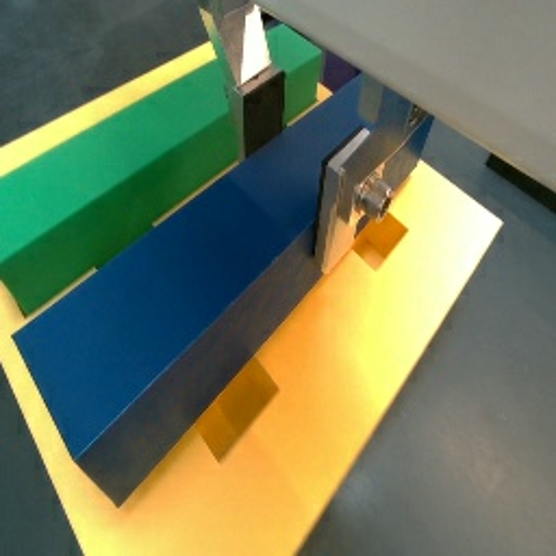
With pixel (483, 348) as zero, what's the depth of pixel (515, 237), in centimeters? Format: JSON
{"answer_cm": 4.7}
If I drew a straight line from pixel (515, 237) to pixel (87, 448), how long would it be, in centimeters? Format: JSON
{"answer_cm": 30.5}
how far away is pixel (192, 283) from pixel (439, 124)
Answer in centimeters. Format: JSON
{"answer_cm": 31.5}
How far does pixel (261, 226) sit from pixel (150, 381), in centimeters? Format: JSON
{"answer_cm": 5.3}
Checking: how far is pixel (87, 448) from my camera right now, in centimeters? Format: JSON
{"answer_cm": 8.0}
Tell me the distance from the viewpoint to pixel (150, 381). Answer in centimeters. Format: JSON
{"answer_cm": 8.9}
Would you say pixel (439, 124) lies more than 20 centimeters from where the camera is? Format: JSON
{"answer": true}
